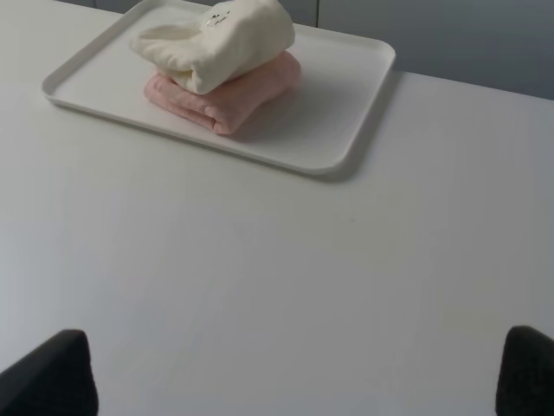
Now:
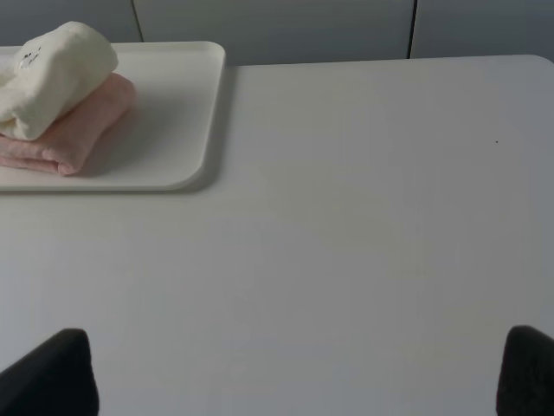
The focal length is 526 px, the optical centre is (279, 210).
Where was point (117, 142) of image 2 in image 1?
[271, 116]
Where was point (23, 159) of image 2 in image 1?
[187, 110]
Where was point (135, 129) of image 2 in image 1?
[290, 108]
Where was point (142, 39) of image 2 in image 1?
[318, 25]
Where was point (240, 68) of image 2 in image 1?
[405, 73]
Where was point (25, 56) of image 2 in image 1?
[213, 16]
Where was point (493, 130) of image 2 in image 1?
out of view
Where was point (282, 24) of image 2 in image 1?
[462, 40]
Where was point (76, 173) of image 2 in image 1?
[229, 135]
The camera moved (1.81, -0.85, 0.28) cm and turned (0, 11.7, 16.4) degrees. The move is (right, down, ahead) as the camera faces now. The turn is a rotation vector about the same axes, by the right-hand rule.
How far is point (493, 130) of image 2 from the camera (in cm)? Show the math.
Match in image 1: out of view, so can't triangulate
Estimated depth ≈ 54.7 cm
